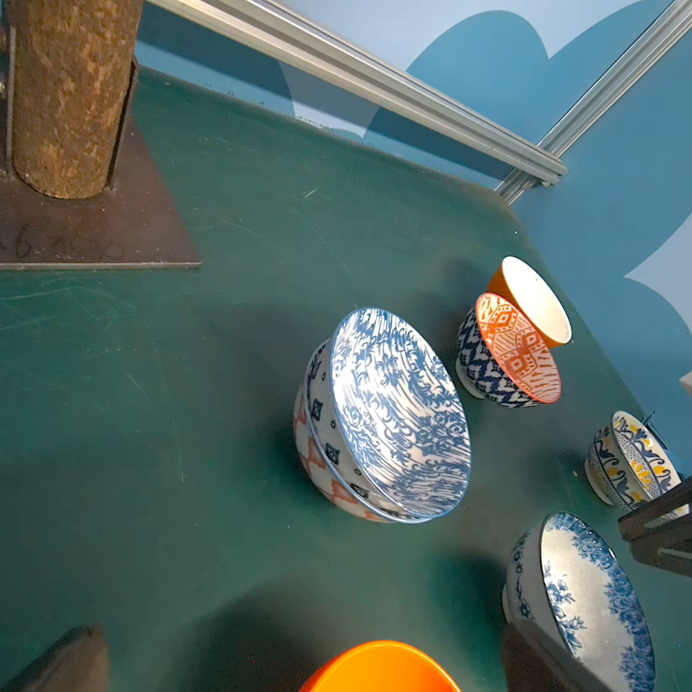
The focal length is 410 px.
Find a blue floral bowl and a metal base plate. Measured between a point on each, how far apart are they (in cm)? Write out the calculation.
Blue floral bowl: at (567, 585), depth ≈ 30.9 cm
Metal base plate: at (7, 227), depth ≈ 22.4 cm
Gap in the image plane ≈ 42.2 cm
Depth gap = 30.9 − 22.4 = 8.5 cm
Straight-line distance = √(gap in the image plane² + depth gap²) = √(42.2² + 8.5²) = 43.0 cm
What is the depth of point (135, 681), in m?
0.170
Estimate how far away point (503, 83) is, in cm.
56.3
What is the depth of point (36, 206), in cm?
23.8
